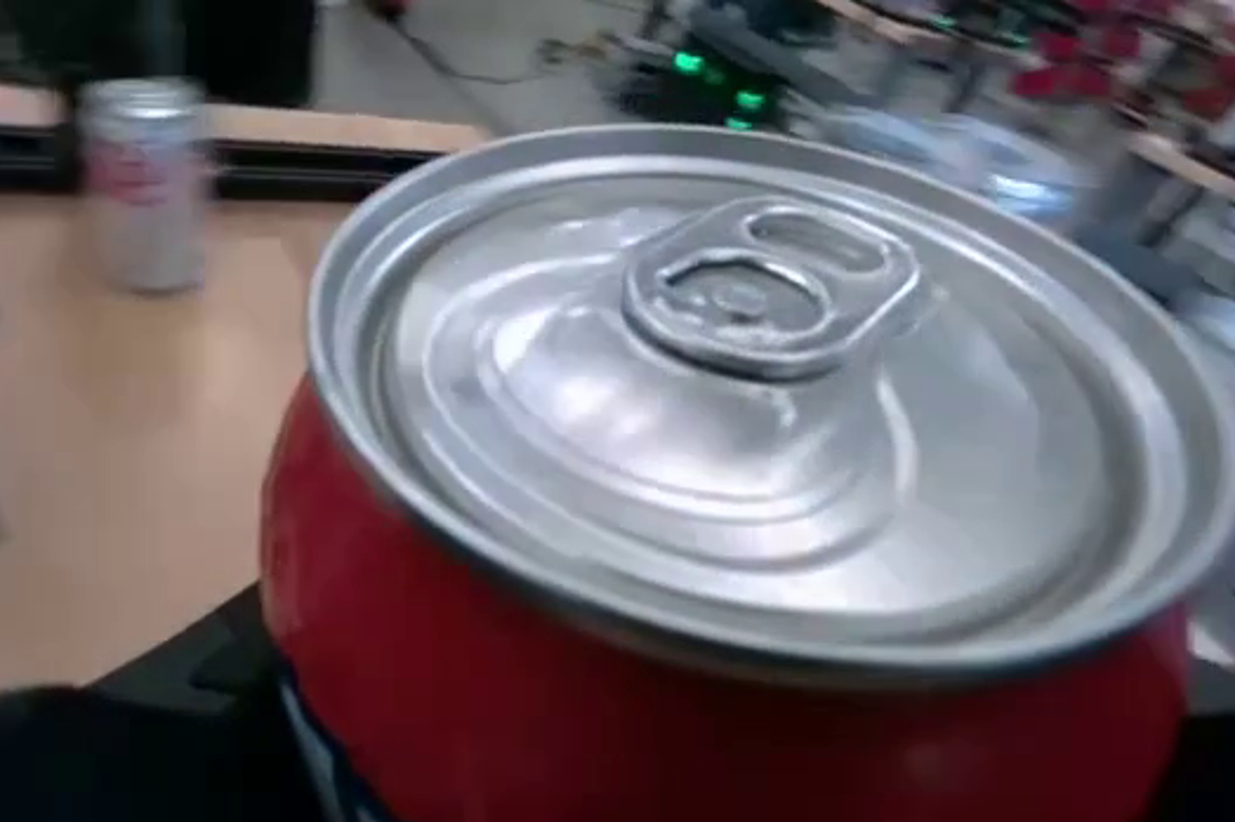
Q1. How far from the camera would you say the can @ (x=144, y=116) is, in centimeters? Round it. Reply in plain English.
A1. Along the camera's viewing axis, the can @ (x=144, y=116) is 46 cm out.

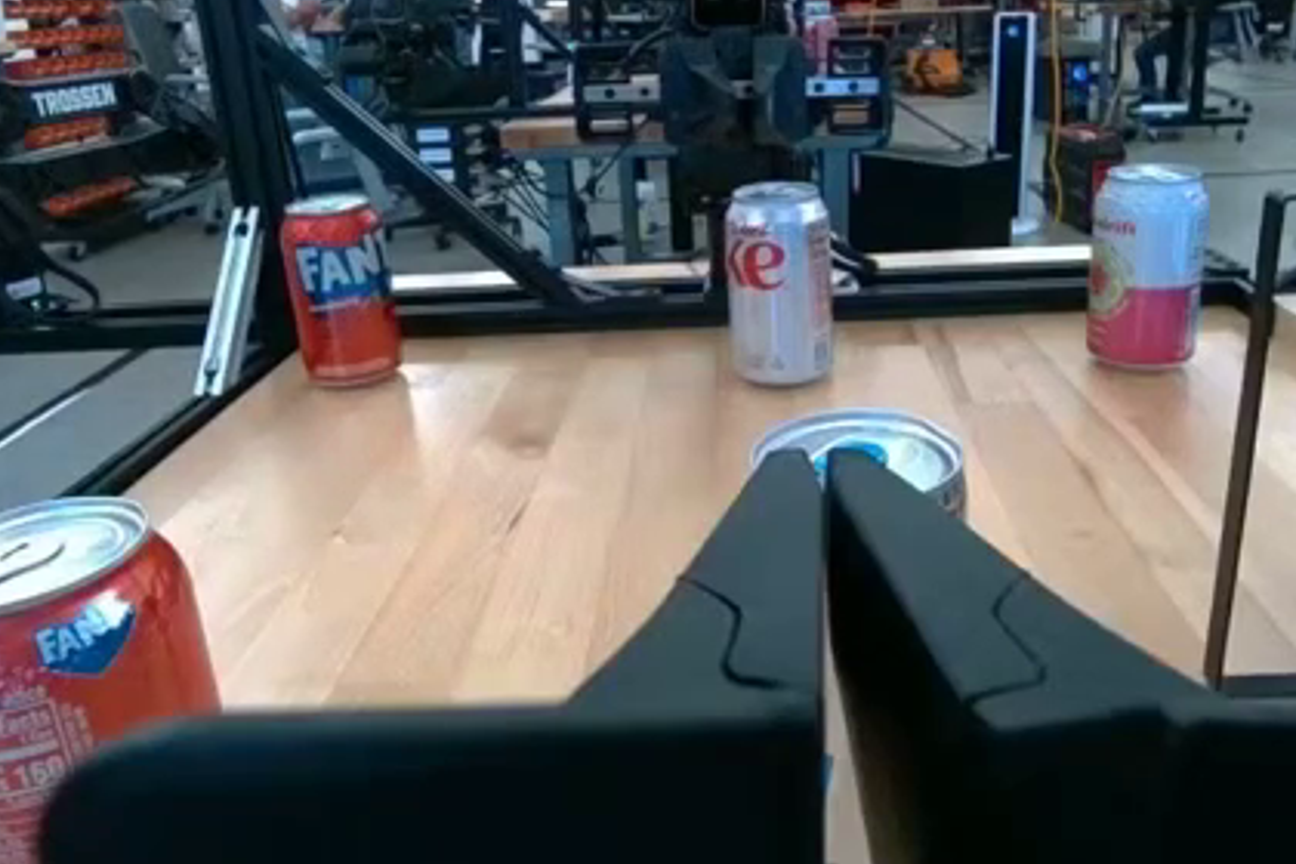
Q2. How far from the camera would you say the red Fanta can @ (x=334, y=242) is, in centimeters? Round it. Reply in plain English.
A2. Along the camera's viewing axis, the red Fanta can @ (x=334, y=242) is 64 cm out.

